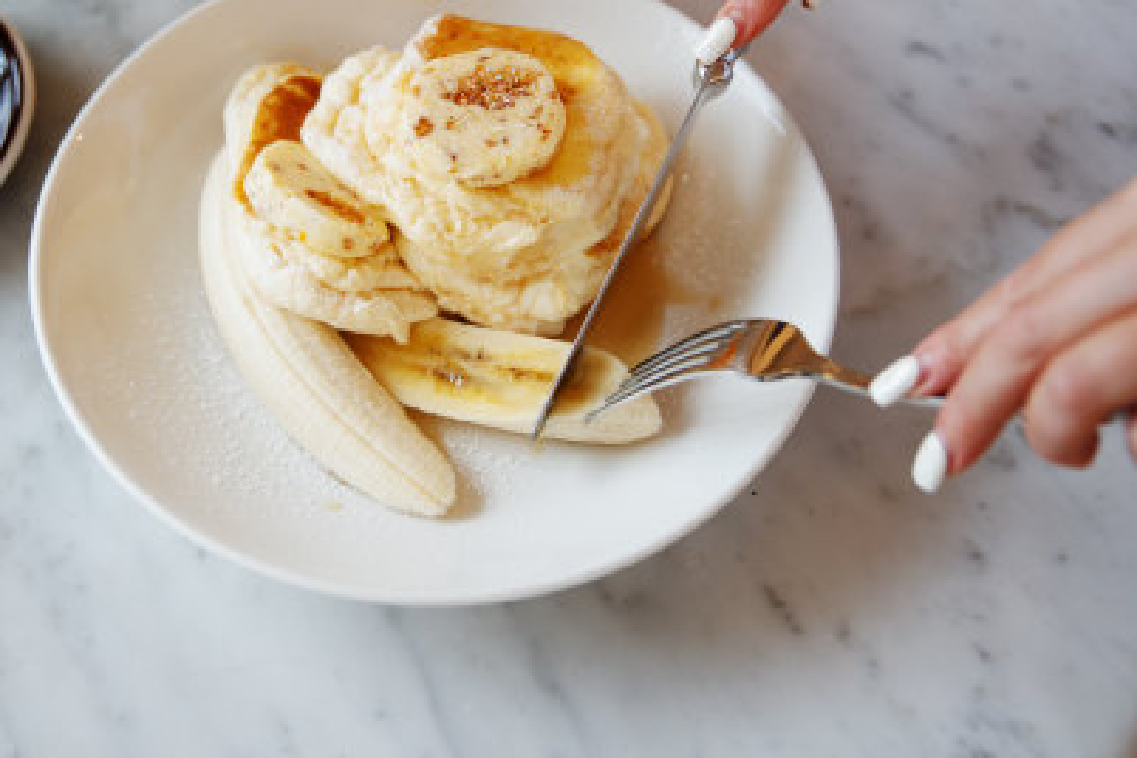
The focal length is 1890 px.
Q1. Taking 42 in as the threshold, is the spot at pixel column 629, row 188 beyond it from the camera?
A1. No

Q2. please estimate depth for the white ceramic plate
Roughly is fine. Tell me briefly.
A2. The depth is 24 in.

Q3. what depth is the banana slice at column 318, row 380 at
Roughly is fine. Tell me briefly.
A3. I'd estimate 24 in.

